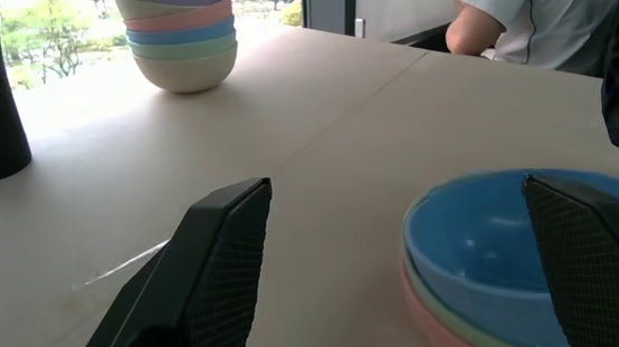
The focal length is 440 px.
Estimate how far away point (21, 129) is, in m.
0.41
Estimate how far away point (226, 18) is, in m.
0.55
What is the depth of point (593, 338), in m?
0.07
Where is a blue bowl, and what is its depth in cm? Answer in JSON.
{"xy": [221, 28], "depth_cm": 54.4}
